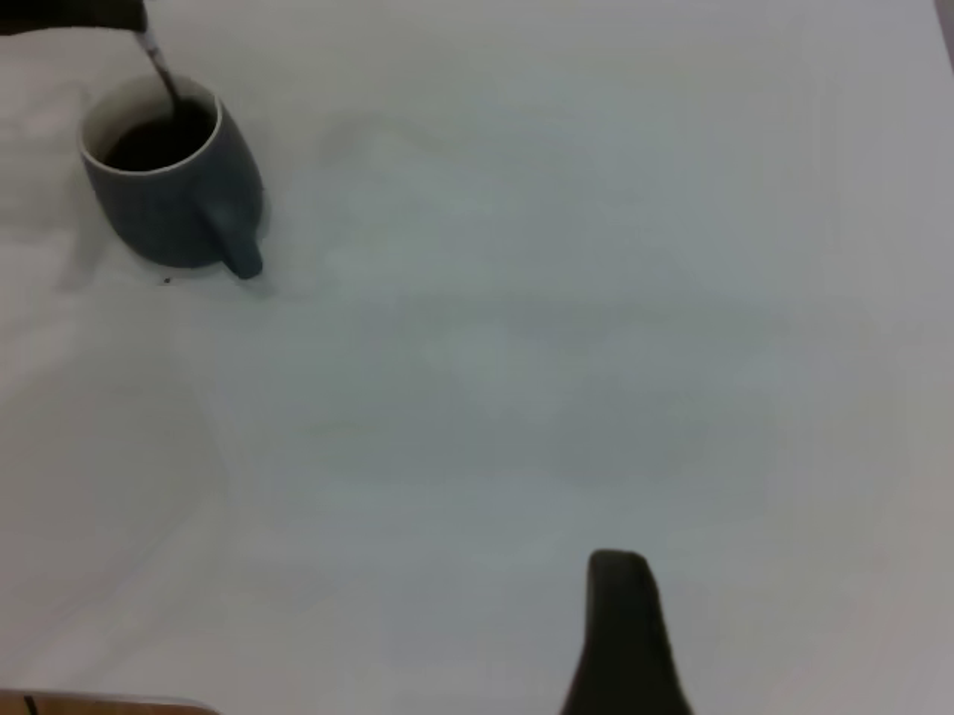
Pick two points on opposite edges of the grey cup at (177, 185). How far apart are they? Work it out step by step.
True span ≈ 8.9 cm
Edges: (107, 217), (249, 153)
Span in pixels = √((249 - 107)² + (217 - 153)²) = 156 px
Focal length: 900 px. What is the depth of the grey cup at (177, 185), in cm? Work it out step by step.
Depth = focal length · true span / span in pixels = 900 · 8.9 / 156 = 51.3 cm
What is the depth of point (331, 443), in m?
0.505
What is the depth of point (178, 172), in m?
0.491
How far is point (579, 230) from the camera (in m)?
0.580
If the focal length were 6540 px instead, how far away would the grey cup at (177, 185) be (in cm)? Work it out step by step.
Depth = focal length · true span / span in pixels = 6540 · 8.9 / 156 = 373.1 cm
